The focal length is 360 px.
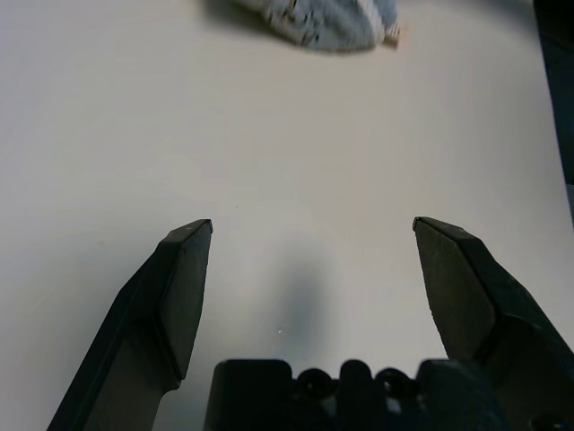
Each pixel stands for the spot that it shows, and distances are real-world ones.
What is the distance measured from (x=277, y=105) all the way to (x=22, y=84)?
0.156m

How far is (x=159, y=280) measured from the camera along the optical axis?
8.3 centimetres

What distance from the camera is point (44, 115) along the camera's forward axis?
8.08 inches

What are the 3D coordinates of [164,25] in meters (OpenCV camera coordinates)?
(-0.091, -0.143, 0.261)

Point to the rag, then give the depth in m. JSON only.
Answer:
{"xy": [323, 20], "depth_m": 0.259}

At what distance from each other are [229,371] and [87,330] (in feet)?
0.418

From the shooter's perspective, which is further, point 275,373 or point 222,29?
point 222,29

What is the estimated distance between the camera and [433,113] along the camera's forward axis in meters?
0.271

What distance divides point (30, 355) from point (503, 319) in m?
0.176

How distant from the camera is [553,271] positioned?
0.223 metres

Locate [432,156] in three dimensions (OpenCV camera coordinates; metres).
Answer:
(0.103, -0.043, 0.250)

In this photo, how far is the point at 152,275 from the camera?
85 millimetres

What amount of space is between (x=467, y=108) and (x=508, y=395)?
260 mm

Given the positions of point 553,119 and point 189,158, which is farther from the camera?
point 553,119

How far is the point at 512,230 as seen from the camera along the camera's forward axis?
23.2 centimetres

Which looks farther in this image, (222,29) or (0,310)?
(222,29)

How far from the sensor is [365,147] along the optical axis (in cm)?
24.1

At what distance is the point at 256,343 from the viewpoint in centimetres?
17.0
